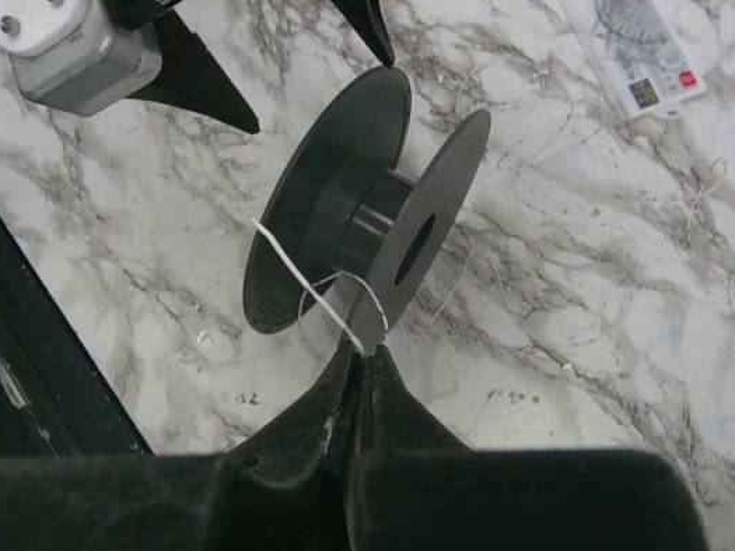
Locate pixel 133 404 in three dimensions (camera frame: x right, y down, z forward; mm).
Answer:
(-199, 111, 473)

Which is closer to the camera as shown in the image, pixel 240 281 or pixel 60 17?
pixel 60 17

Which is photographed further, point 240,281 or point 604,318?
point 240,281

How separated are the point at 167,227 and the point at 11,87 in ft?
0.754

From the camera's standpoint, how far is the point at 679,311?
1.430 feet

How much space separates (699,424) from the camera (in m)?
0.415

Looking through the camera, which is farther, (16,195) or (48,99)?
(16,195)

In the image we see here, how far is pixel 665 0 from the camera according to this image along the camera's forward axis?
49.7cm

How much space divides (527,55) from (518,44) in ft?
0.046

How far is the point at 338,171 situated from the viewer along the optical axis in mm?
348

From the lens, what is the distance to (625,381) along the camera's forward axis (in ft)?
1.408

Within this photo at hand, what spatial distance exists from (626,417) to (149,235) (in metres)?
0.437

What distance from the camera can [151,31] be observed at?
0.599 feet

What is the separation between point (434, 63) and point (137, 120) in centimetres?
28.7

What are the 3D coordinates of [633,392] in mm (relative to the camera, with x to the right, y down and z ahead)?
(213, 94, 427)

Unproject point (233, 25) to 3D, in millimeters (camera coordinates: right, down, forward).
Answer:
(-131, -244, 543)

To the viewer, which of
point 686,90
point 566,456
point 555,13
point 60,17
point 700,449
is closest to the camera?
point 566,456

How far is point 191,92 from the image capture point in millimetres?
292

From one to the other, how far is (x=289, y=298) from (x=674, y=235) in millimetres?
324

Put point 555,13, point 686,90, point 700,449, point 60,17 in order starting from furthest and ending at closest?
point 555,13 → point 686,90 → point 700,449 → point 60,17

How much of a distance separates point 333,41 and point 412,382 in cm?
32.8

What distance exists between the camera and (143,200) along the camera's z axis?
1.685ft

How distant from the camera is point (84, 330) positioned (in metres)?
0.493
